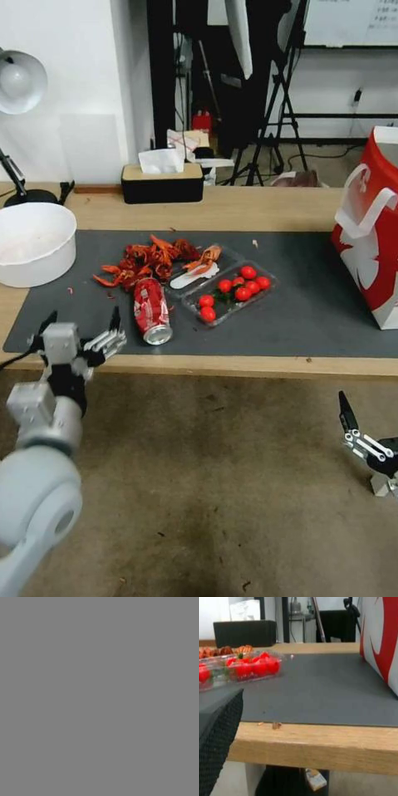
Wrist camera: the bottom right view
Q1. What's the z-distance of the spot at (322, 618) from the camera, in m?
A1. around 2.747 m

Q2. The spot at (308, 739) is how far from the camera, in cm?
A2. around 21.2 cm

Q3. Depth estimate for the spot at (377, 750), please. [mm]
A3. around 190 mm

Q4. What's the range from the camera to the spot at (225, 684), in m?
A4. around 0.379 m

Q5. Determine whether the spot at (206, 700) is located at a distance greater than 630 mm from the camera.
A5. no

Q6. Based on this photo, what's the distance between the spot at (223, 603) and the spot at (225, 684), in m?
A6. around 0.598 m

